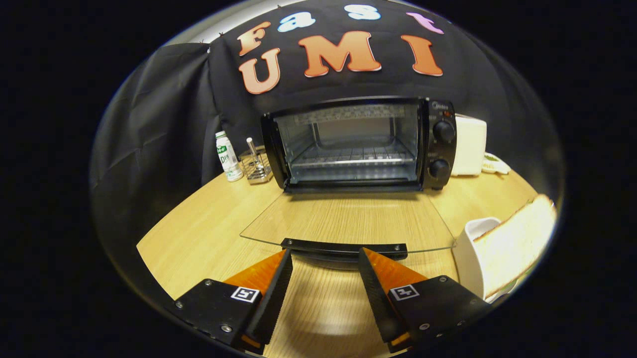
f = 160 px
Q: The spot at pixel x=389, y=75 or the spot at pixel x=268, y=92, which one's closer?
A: The spot at pixel x=389, y=75
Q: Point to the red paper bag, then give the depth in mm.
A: Not in frame
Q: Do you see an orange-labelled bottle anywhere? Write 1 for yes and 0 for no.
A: 0
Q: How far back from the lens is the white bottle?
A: Approximately 438 mm
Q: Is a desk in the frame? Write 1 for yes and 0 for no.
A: 1
